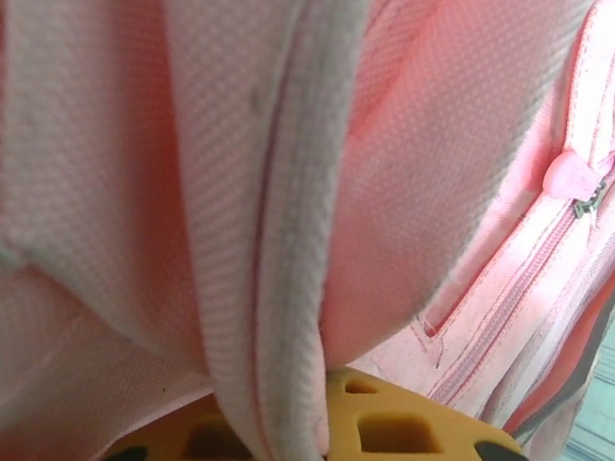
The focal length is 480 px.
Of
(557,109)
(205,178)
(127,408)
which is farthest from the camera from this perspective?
(557,109)

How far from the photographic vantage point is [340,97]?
0.051 m

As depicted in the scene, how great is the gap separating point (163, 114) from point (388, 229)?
0.118 feet

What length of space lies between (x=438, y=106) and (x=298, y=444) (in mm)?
50

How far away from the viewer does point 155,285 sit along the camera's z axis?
0.069 meters

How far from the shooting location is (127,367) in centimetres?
8.1

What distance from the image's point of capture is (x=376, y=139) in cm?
7.0

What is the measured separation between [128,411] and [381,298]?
50mm

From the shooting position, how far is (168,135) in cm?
6.3

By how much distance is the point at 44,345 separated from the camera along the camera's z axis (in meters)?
0.068

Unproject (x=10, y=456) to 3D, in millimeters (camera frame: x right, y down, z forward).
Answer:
(-48, 36, 77)

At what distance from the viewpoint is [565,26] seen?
0.063 meters

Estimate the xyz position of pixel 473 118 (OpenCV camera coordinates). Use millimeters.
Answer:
(23, -16, 67)

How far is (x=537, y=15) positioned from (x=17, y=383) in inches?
3.51

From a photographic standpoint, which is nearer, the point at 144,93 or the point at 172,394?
the point at 144,93

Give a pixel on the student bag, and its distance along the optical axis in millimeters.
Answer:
(98, 168), 59 millimeters

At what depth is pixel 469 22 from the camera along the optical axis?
6.6 cm

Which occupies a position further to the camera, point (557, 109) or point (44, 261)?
point (557, 109)
